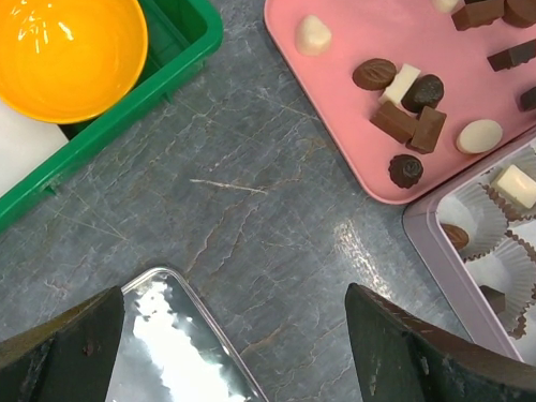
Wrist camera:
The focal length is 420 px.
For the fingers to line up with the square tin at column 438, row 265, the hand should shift 16.8 cm to the right.
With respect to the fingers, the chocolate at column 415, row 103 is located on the right.
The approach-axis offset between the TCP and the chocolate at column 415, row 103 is 24.0 cm.
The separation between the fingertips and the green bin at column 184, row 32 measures 28.4 cm.
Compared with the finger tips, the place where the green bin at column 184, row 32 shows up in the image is higher.
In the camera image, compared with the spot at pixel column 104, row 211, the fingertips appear lower.
